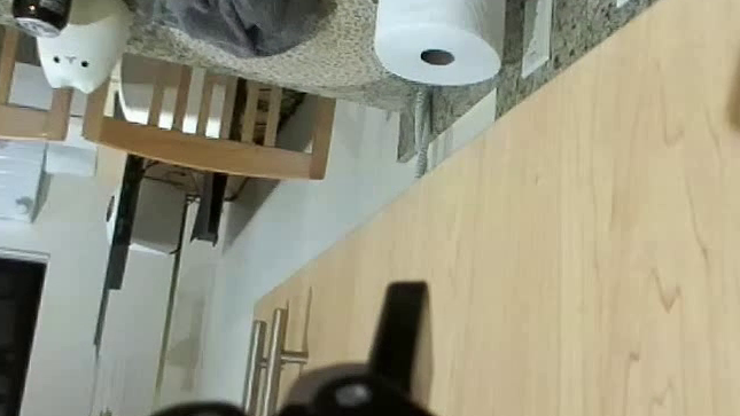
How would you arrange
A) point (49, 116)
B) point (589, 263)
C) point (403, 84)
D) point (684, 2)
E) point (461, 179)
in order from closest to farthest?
point (684, 2) → point (589, 263) → point (461, 179) → point (403, 84) → point (49, 116)

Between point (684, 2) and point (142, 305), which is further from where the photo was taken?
point (142, 305)

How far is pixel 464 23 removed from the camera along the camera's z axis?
96.2 cm

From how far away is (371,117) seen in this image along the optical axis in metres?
1.933

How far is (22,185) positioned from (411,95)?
350.7 centimetres

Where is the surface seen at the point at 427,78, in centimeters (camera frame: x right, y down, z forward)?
(7.6, -16.8, 109.9)

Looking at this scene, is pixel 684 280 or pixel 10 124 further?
pixel 10 124

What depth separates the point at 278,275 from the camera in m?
2.777

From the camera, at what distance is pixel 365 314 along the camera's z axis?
22.24 inches

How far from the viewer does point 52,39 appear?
4.137 ft

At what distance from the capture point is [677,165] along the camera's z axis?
0.251 m

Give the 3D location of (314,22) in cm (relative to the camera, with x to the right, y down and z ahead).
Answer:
(-7.6, -27.1, 126.6)

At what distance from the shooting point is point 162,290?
4468 mm

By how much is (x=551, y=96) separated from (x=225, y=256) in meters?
3.909

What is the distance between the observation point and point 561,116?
336 mm

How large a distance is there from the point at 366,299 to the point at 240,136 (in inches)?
52.64

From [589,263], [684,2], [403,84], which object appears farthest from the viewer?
[403,84]

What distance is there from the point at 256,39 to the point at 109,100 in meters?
0.615

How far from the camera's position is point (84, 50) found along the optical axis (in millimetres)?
1284

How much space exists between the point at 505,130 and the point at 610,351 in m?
0.150

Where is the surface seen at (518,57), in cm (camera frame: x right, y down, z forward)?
(20.4, -20.7, 114.7)

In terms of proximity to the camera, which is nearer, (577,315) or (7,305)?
(577,315)

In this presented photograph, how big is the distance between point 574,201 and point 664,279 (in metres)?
0.072
